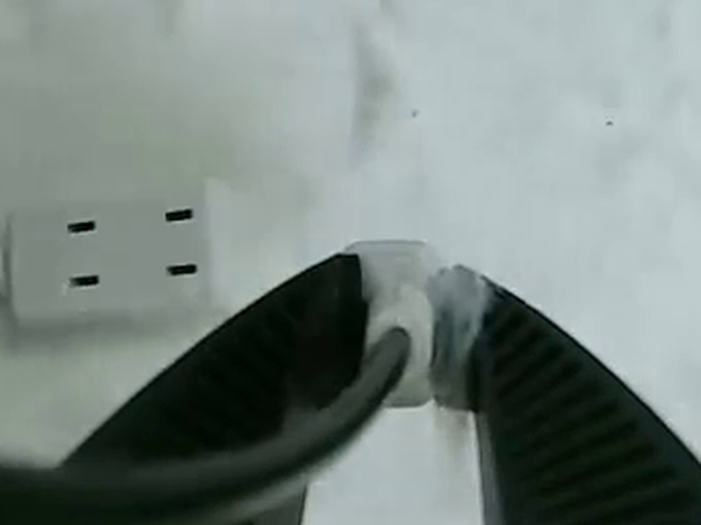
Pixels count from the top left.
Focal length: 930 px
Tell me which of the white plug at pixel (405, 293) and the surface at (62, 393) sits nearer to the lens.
the white plug at pixel (405, 293)
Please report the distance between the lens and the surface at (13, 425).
approx. 0.231 metres
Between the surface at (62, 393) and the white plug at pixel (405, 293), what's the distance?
approx. 0.129 metres
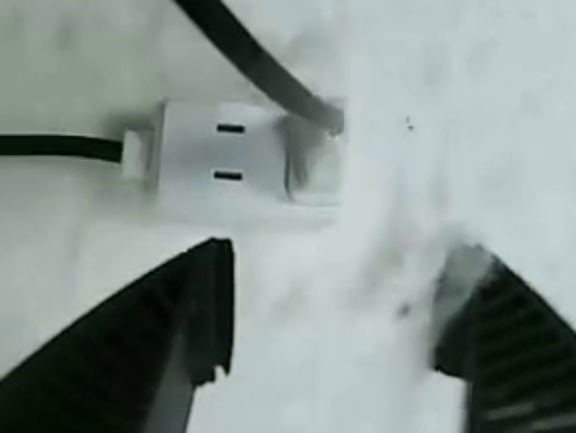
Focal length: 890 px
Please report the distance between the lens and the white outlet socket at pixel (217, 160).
approx. 0.227 metres
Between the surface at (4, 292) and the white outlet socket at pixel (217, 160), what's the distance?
approx. 0.061 metres
